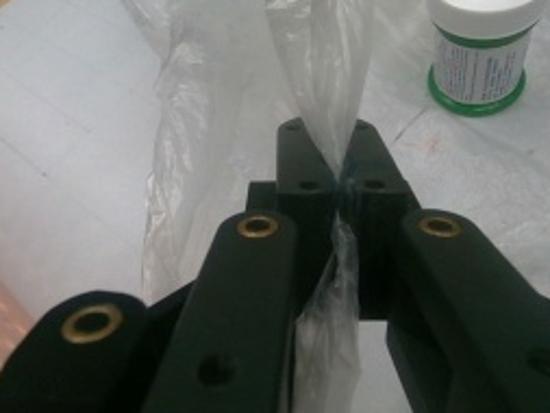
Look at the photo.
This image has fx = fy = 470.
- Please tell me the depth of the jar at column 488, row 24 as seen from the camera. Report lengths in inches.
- Roughly 5.8 in.
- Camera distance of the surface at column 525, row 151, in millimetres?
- It's 176 mm away.
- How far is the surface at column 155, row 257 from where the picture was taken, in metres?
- 0.196 m or so.
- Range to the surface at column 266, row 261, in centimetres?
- The camera is 7.0 cm from the surface at column 266, row 261.
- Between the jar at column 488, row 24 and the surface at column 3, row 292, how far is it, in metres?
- I get 0.208 m.
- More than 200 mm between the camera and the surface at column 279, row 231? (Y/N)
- N
